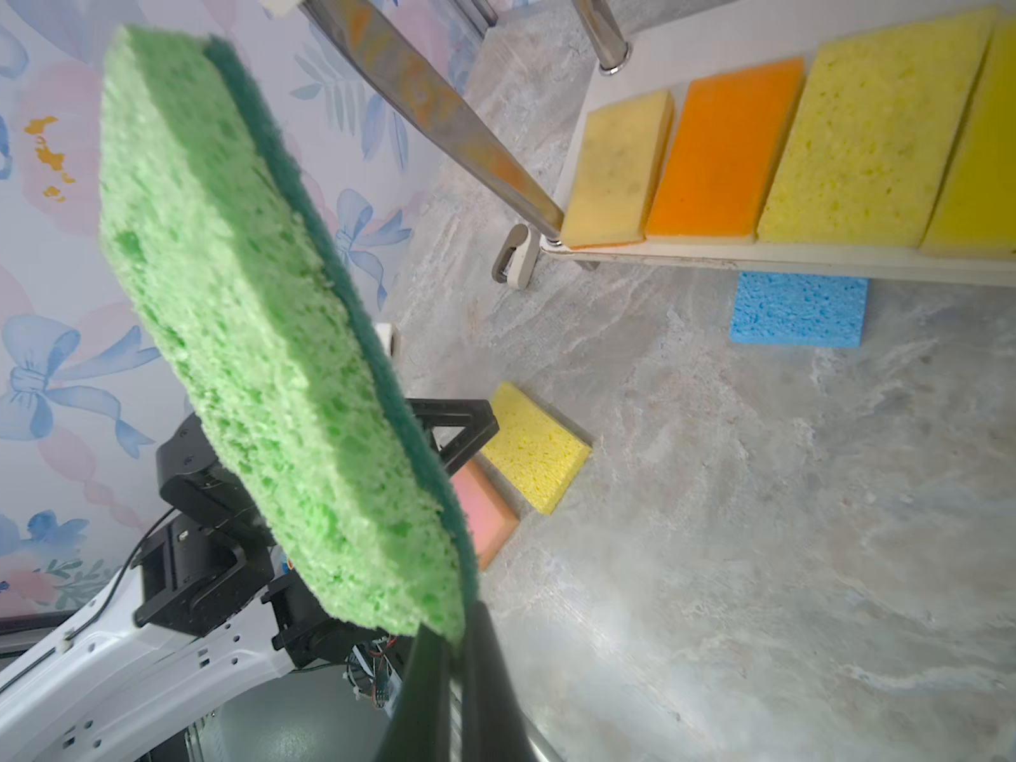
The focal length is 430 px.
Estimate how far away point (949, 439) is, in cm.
26.0
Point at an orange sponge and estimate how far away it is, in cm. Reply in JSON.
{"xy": [730, 145], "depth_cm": 29.7}
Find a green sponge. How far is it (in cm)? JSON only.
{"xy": [274, 331], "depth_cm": 7.0}
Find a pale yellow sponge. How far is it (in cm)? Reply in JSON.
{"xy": [868, 132], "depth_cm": 25.1}
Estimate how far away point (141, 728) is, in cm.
37.0
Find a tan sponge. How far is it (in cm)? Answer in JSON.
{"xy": [617, 172], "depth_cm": 35.2}
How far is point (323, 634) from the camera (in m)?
0.425
